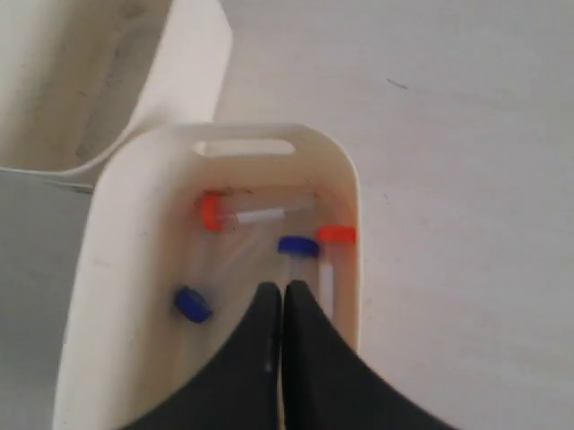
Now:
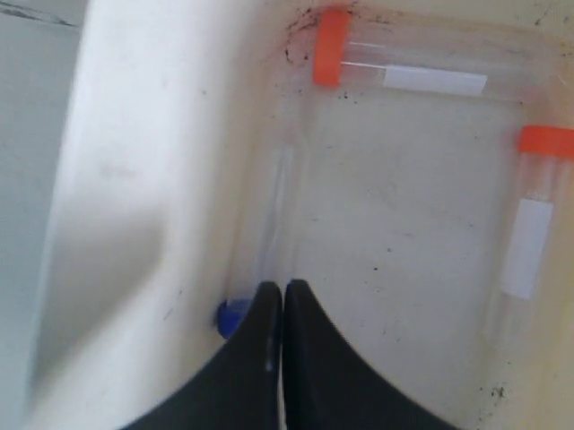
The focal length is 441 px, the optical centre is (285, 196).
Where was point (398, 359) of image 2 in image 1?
hidden
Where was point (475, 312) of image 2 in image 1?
hidden
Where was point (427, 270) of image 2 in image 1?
hidden
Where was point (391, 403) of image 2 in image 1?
on the gripper
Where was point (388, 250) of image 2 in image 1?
hidden
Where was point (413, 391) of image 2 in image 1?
hidden
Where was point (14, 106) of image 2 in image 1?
[70, 243]
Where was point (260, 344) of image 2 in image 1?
on the gripper
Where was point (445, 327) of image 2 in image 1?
hidden
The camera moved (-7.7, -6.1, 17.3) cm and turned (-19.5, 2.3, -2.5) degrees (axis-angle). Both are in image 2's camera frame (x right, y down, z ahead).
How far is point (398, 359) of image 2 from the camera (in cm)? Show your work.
Match in image 1: hidden, so can't triangulate
Depth ~ 23.1 cm
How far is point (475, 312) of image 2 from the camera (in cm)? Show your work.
Match in image 1: hidden, so can't triangulate
Depth ~ 21.8 cm
